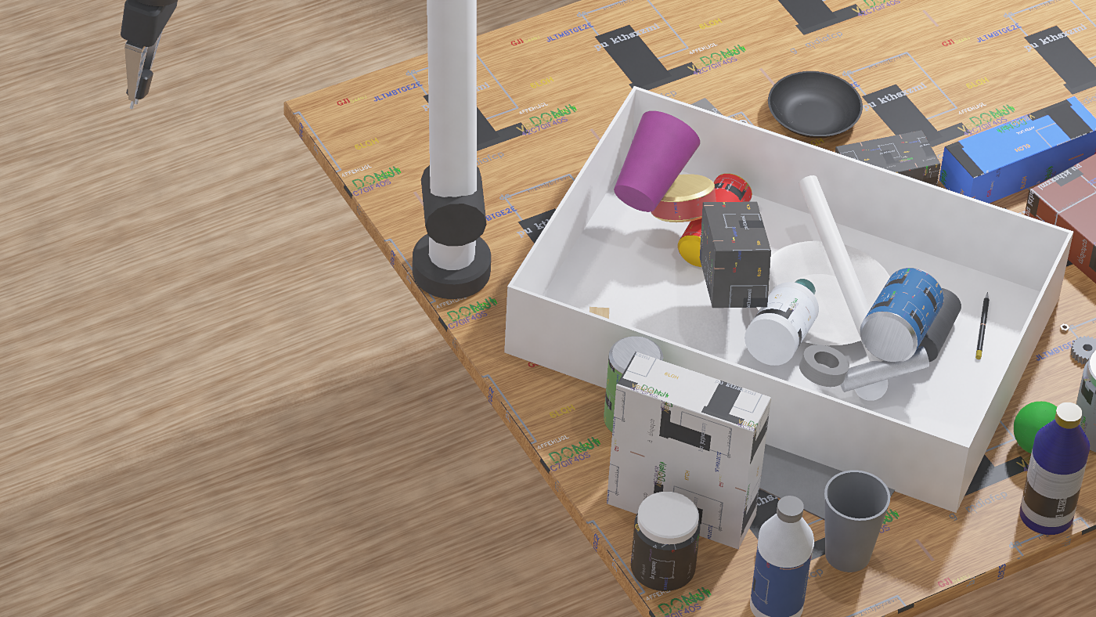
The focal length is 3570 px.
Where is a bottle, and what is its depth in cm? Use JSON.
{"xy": [782, 562], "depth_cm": 410.1}
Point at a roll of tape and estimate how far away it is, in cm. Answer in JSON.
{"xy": [821, 372], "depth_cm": 433.5}
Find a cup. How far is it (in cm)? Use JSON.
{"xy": [654, 160], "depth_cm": 449.3}
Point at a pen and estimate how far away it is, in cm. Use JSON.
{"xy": [982, 327], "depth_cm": 451.6}
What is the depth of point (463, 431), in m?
5.427
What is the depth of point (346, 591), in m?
5.205
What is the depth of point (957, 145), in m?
4.666
